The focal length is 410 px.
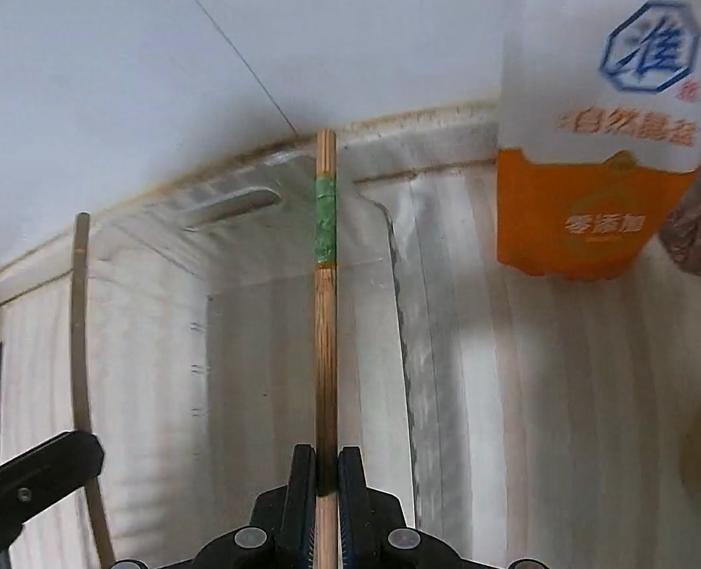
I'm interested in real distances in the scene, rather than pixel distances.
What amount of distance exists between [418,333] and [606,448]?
13.0 centimetres

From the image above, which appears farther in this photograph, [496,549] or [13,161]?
[13,161]

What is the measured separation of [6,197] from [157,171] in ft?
0.458

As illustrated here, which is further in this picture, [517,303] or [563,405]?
[517,303]

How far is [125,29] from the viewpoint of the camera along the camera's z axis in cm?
14.4

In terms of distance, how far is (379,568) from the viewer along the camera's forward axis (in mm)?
68

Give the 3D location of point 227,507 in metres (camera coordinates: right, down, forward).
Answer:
(-0.081, 0.144, 0.231)

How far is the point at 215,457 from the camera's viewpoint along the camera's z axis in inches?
9.59

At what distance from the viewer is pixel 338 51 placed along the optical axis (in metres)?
0.182

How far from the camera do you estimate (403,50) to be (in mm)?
181

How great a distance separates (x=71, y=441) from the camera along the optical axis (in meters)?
0.095

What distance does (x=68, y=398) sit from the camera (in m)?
0.306

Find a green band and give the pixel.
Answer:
(325, 222)

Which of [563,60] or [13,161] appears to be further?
[13,161]

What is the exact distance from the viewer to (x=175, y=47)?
16.4 centimetres

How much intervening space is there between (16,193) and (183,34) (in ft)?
0.663

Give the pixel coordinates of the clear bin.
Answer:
[237, 328]

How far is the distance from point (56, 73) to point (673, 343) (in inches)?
14.73

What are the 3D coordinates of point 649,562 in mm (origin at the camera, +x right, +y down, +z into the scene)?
(180, 148, 147)
